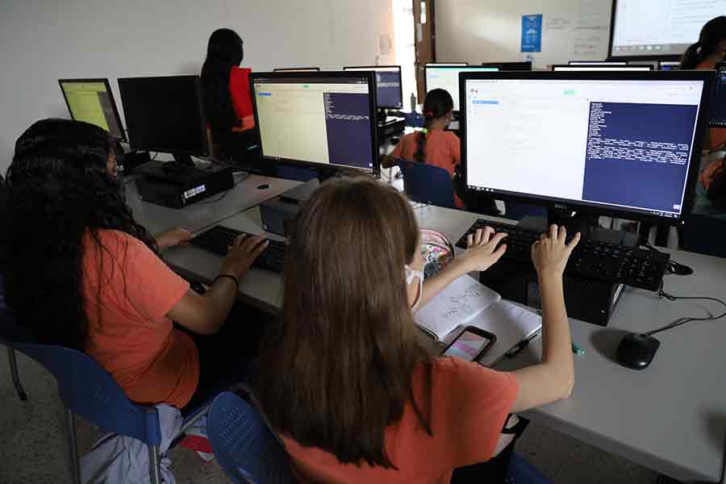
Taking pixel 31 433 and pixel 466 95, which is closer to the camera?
pixel 466 95

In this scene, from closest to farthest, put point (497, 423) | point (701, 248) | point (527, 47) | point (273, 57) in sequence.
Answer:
point (497, 423)
point (701, 248)
point (273, 57)
point (527, 47)

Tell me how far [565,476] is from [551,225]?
2.76ft

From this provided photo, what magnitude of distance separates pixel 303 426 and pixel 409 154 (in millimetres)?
2178

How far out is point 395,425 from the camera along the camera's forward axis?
0.70 meters

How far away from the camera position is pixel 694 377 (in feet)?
2.73

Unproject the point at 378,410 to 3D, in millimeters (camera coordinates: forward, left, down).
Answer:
(669, -22, 237)

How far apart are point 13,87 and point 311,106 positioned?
8.72ft

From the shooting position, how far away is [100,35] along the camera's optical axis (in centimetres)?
344

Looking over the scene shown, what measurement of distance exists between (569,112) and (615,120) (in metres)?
0.10

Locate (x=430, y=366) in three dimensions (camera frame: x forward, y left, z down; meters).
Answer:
(0.72, -0.10, 0.19)

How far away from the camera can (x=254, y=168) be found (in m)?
2.51

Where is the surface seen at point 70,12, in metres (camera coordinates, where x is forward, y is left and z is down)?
(3.27, 2.02, -1.58)

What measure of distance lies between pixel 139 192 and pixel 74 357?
4.40 feet

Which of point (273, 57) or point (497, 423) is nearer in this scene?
point (497, 423)

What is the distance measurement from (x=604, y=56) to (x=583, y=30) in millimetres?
378

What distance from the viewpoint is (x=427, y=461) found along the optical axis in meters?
0.72

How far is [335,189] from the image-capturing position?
0.70 m

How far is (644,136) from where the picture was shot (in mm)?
1008

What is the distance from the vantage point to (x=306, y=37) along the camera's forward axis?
4957 millimetres

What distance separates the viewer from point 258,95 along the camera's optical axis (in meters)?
1.75

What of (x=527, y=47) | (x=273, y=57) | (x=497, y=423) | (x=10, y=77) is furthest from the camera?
(x=527, y=47)

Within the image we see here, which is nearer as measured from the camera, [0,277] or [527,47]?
[0,277]
